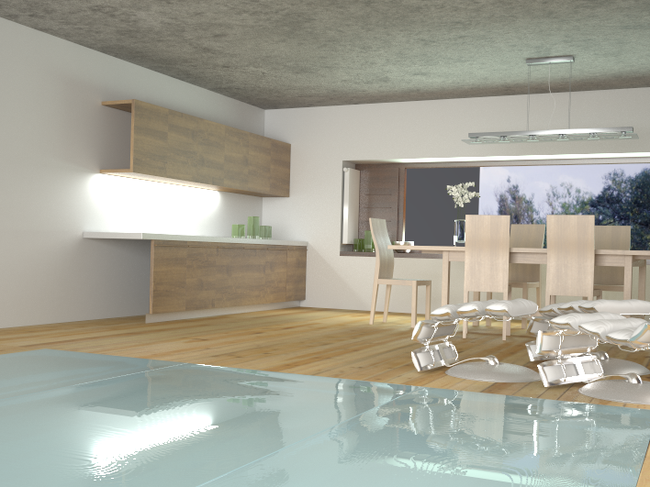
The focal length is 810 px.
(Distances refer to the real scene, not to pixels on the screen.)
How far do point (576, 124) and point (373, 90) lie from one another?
2.18 metres

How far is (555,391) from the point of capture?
13.6 feet

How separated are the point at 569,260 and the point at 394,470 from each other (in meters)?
4.26

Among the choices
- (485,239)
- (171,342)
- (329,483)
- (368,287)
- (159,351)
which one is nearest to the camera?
(329,483)

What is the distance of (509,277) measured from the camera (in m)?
8.27

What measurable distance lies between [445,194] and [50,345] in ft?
18.2

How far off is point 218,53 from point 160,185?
162 centimetres

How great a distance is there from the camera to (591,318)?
424cm

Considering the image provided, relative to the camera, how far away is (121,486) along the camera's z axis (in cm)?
226

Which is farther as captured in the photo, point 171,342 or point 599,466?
point 171,342

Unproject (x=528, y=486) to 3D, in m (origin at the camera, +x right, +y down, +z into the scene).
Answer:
(0.60, 0.72, 2.40)

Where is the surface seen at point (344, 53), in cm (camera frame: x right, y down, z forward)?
(17, -169, 728)

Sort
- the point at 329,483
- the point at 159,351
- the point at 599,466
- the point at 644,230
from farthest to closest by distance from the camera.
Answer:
the point at 644,230, the point at 159,351, the point at 599,466, the point at 329,483

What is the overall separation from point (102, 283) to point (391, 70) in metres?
3.41

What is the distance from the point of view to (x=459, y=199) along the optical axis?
7.49 metres

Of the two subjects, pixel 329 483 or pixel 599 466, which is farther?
pixel 599 466

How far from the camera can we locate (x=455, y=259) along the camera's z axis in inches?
279

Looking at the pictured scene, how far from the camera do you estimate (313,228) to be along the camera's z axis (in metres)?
9.94

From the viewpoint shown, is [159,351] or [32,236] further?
[32,236]

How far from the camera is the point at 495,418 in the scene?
3393mm

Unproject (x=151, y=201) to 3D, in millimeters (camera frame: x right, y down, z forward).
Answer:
(-1750, -424, 8156)

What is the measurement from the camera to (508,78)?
8134mm

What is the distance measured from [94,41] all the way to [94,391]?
422 centimetres
